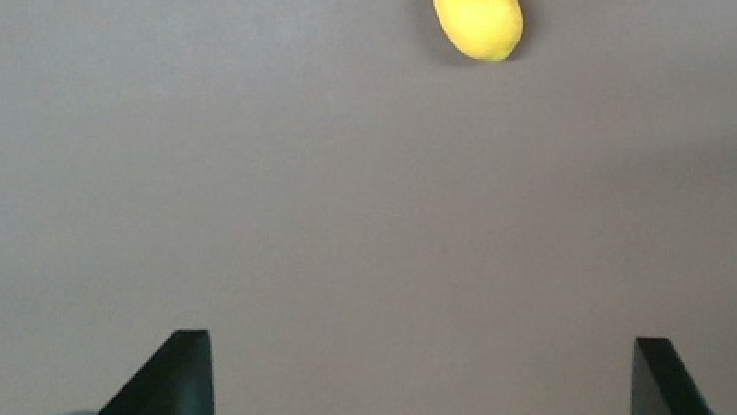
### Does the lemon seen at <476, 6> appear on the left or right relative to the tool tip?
I'm going with right.

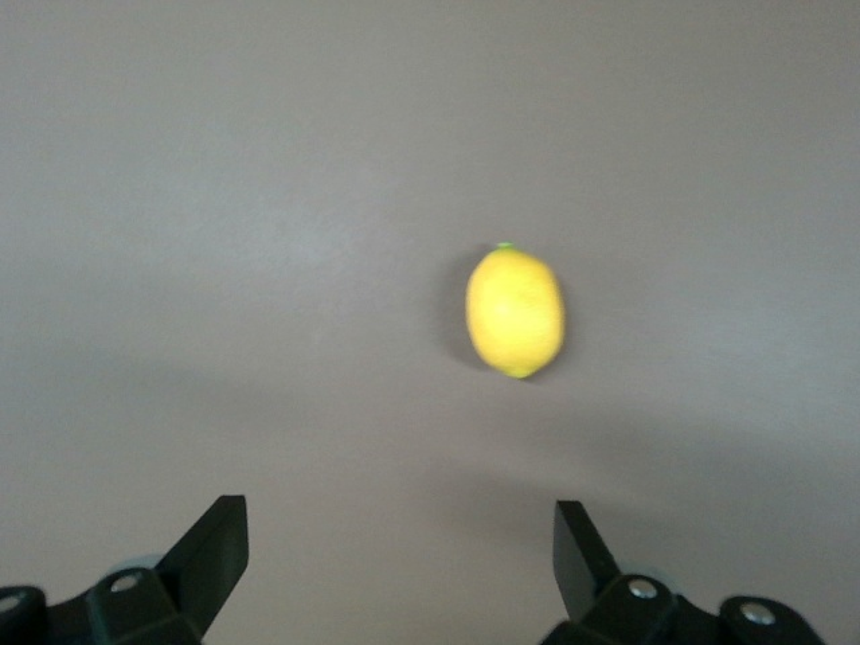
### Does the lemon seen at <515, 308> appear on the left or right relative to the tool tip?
I'm going with right.

